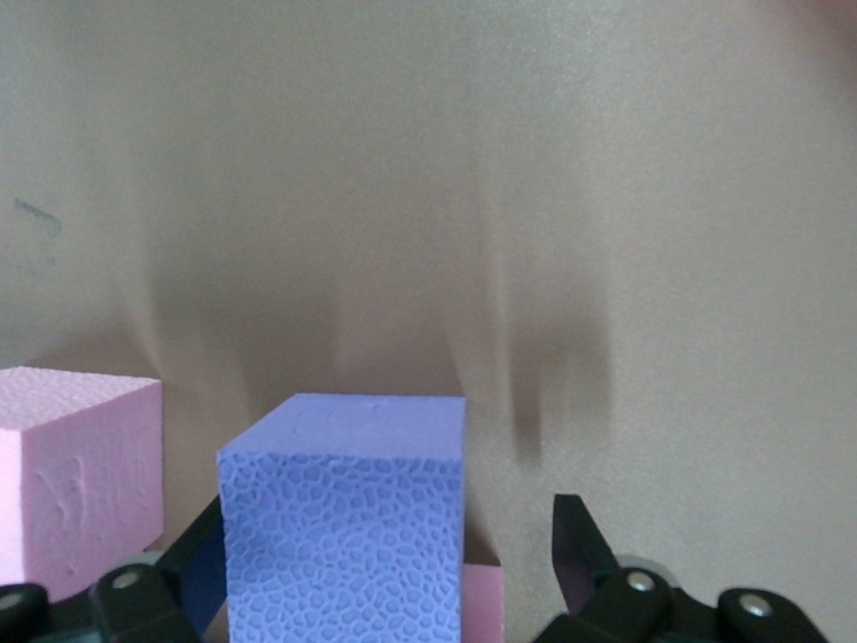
> what correction lines the end effector up with the purple block @ 343,485? horizontal and vertical
Report lengths in mm.
11mm to the left and 28mm up.
> What translation, sideways and vertical only, points the jaws at the pink block @ 82,462? Report lengths in mm.
96mm to the left and 22mm up.
> Depth of the pink block @ 82,462 from the viewer? Report lengths in mm.
156mm.
